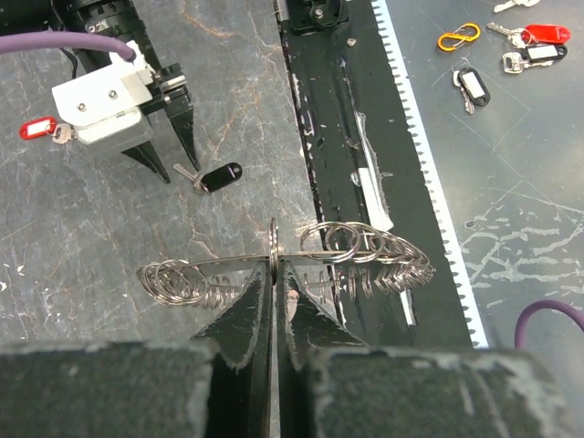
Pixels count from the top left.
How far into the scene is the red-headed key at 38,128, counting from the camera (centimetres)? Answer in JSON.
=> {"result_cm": 46.4}
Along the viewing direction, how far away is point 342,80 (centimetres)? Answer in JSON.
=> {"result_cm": 45.2}
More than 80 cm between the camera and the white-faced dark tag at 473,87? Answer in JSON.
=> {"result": false}
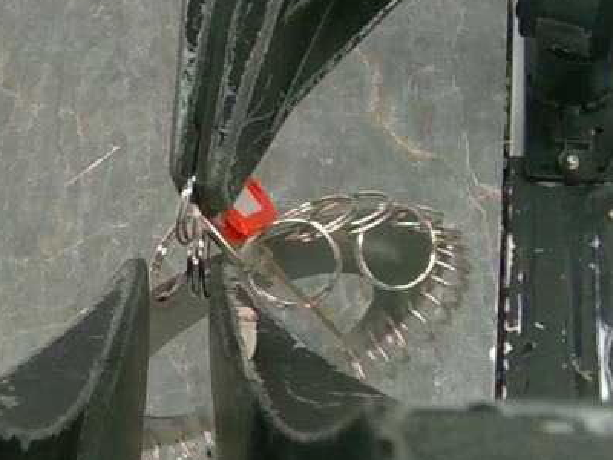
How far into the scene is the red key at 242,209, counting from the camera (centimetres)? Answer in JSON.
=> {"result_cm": 14.1}
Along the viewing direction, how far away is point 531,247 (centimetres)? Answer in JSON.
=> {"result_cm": 55.1}
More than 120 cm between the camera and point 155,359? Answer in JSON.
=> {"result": false}
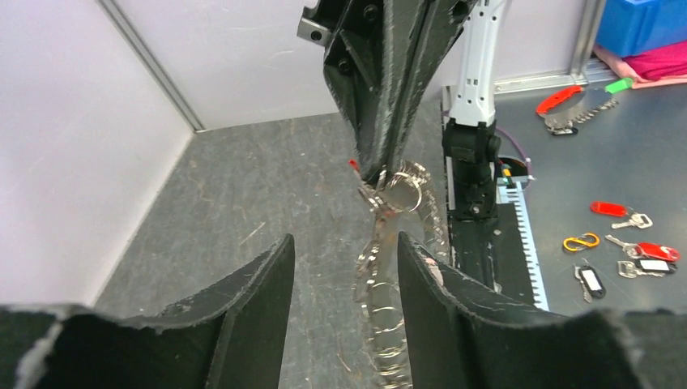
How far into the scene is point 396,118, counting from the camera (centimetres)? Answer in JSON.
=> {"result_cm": 14.6}
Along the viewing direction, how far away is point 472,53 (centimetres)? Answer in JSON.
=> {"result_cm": 49.9}
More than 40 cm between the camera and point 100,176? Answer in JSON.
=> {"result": true}
